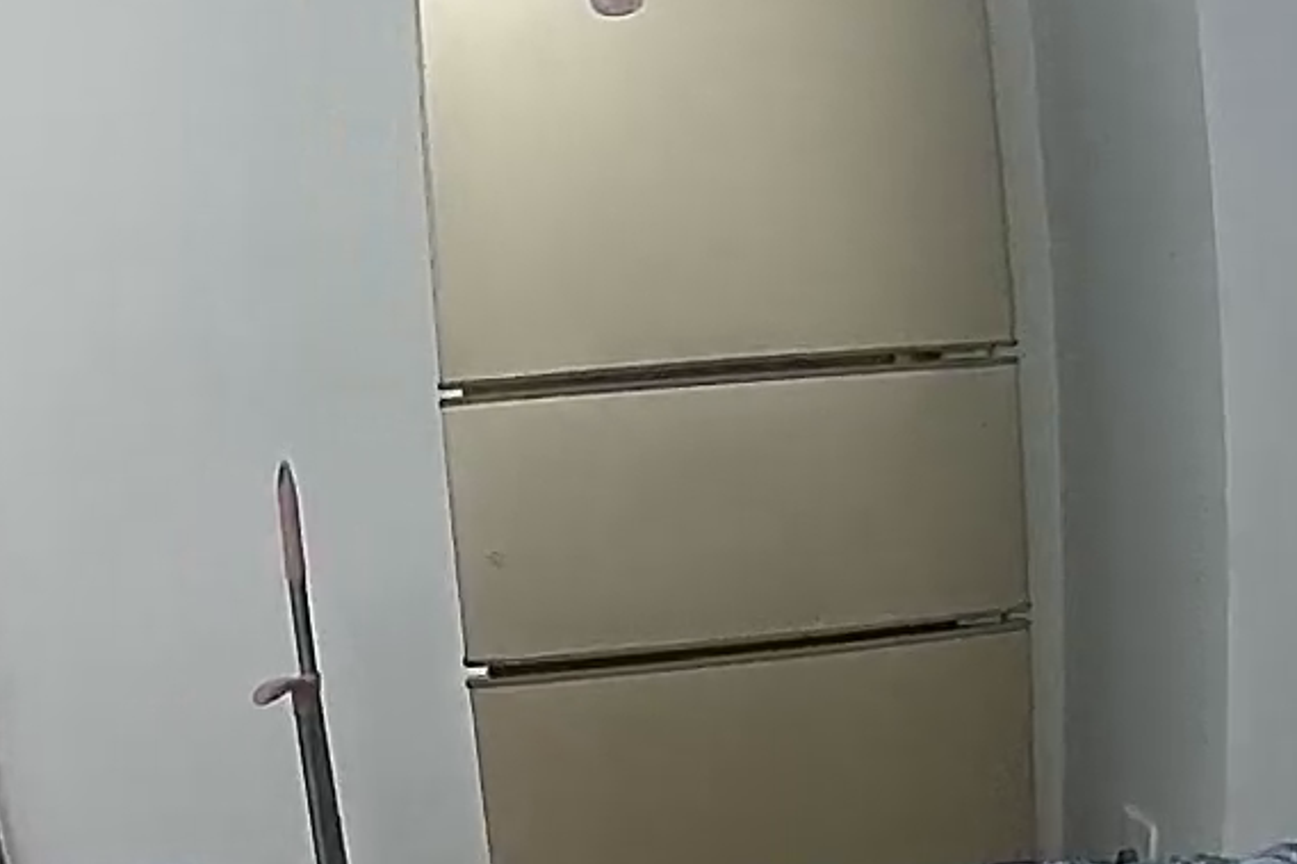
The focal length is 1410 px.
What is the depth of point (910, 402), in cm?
125.3
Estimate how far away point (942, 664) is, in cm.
128.7
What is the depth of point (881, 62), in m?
1.209
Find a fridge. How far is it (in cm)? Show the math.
Position in the image: (703, 1)
Opposite edges: (435, 259), (1003, 224)
Apparent span = √((1003 − 435)² + (259 − 224)²) = 569 px
Real span ≈ 51.2 cm
Distance from the camera = focal length × real span / apparent span = 1410 × 51.2 / 569 = 126.9 cm
